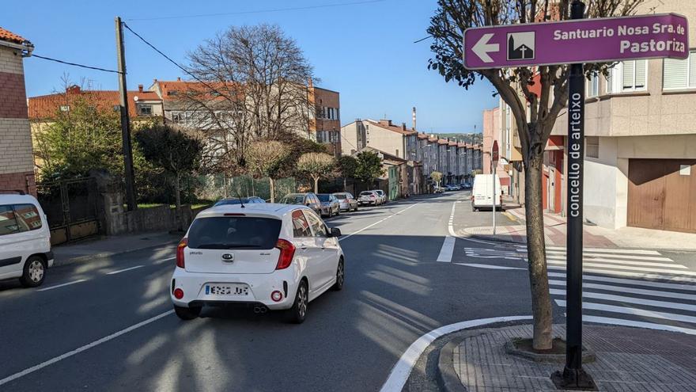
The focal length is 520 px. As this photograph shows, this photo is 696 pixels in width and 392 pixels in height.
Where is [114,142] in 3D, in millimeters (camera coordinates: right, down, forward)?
(-11496, -2645, 25719)

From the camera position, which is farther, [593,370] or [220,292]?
[220,292]

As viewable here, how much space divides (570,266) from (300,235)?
3952mm

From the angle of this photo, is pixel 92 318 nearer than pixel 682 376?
No

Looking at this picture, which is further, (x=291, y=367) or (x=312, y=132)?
(x=312, y=132)

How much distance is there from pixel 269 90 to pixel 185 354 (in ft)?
116

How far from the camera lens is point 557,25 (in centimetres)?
459

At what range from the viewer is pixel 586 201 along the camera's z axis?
71.7ft

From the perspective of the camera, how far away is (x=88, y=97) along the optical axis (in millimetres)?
26406

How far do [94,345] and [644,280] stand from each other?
10.4 m

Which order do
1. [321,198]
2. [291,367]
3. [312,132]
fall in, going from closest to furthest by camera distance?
[291,367] → [321,198] → [312,132]

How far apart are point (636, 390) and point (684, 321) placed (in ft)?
13.4

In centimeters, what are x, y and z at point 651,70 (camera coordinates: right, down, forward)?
(968, -399, 1669)

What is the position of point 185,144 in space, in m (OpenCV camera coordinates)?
(-6.64, -2.10, 21.36)

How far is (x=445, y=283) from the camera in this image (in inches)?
406

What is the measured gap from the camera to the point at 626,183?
18.8 meters

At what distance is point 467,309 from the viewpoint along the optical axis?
828 centimetres

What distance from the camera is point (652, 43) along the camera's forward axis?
436 centimetres

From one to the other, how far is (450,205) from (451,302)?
118 ft

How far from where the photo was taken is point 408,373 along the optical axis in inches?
215

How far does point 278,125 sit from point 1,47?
77.7 ft

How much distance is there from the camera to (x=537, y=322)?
5.56 m

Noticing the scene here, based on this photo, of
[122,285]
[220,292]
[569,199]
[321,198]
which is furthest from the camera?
[321,198]
